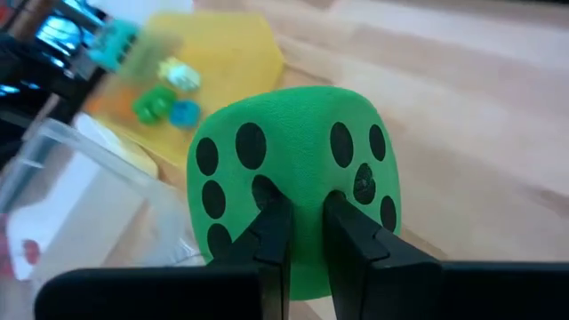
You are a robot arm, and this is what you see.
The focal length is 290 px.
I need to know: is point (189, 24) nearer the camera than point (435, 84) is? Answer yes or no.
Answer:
No
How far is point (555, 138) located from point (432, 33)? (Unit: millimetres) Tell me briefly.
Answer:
Measured point to point, point (555, 138) and point (432, 33) are 137 mm apart.
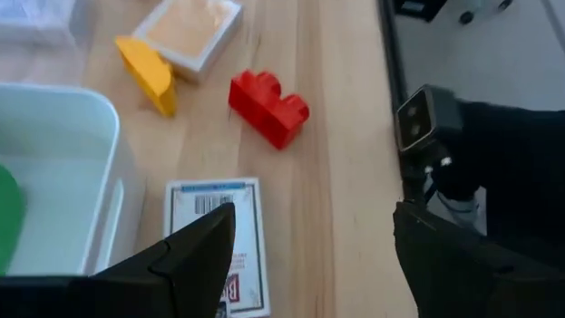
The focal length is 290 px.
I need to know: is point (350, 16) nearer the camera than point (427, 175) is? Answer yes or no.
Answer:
No
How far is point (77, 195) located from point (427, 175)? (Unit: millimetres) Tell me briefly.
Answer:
Measured point to point, point (77, 195) and point (427, 175) are 268 mm apart.
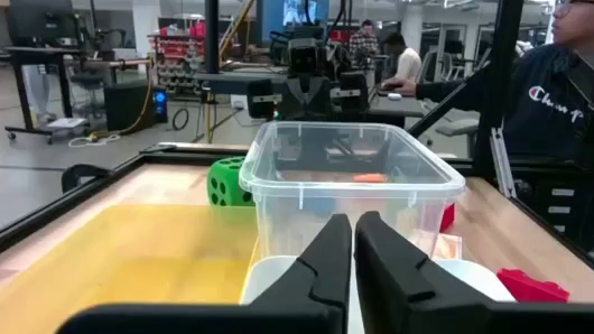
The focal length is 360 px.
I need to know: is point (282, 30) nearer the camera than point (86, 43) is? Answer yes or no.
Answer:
Yes
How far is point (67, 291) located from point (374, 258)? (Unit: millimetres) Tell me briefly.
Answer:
Measured point to point, point (67, 291) and point (374, 258) are 409 mm apart.
